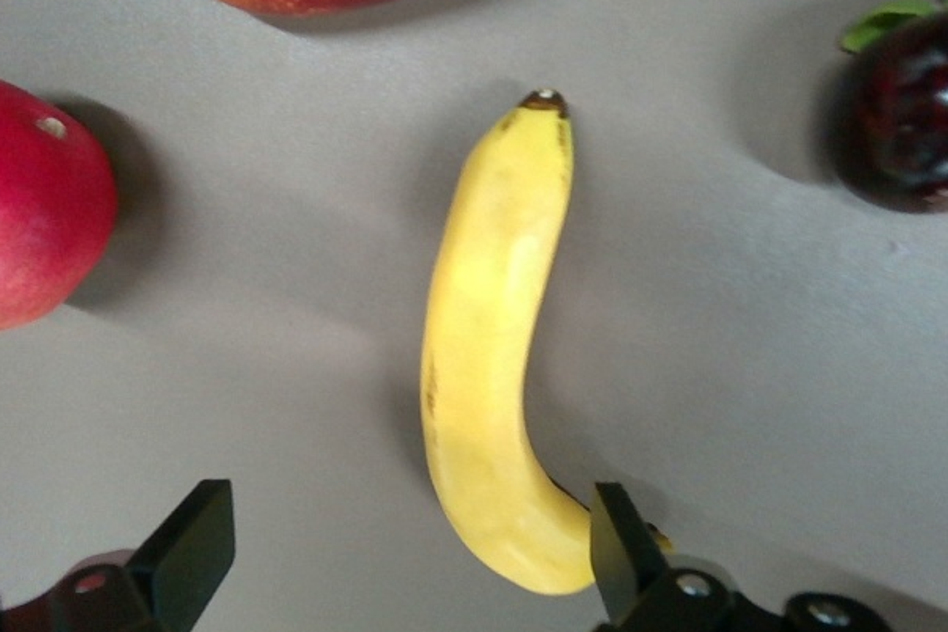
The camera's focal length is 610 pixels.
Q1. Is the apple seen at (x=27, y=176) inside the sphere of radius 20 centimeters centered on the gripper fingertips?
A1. yes

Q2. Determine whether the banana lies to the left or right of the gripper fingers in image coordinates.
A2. right

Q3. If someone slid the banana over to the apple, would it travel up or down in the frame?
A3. up

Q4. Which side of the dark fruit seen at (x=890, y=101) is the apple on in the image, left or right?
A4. left

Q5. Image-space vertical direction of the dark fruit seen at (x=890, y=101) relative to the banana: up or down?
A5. up

